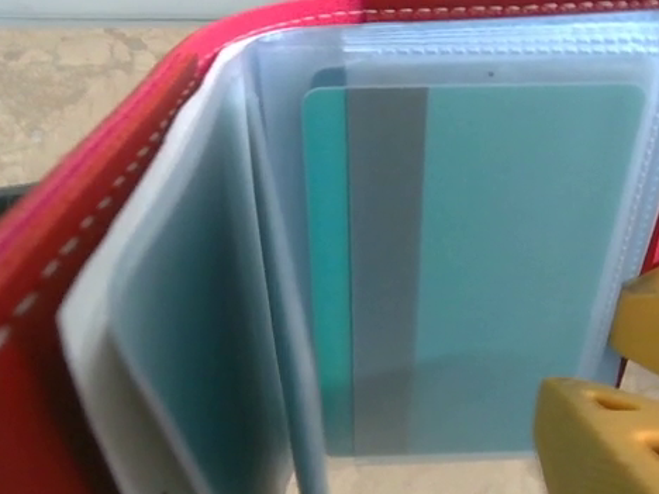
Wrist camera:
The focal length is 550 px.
> How far must the end effector travel sideways and vertically to aim directly at the sleeved teal credit card near 524,265?
(A) right: 3.3 centimeters, up: 1.5 centimeters
(B) left: 3.3 centimeters, up: 1.5 centimeters
A
> How far is the sleeved teal credit card near 524,265 from where the picture was taken?
(A) 5.5 centimeters
(B) 10.6 centimeters
B
